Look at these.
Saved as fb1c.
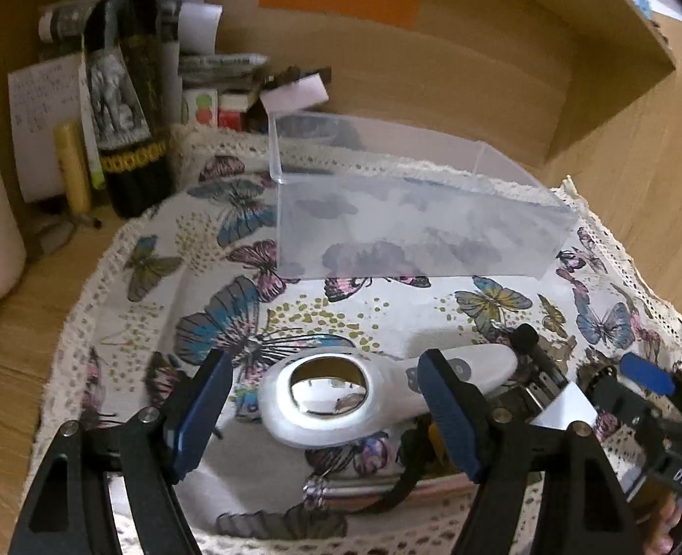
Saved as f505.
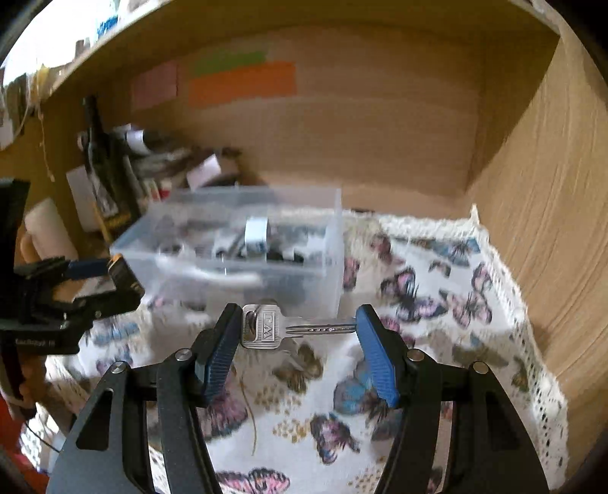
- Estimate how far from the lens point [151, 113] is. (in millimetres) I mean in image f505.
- 366mm
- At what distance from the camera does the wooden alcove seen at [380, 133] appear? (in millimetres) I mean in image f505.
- 328mm
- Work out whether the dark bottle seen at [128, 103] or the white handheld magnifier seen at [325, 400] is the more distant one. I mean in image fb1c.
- the dark bottle
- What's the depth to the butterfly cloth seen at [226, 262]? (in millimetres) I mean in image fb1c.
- 194mm
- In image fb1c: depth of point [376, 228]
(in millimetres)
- 177mm
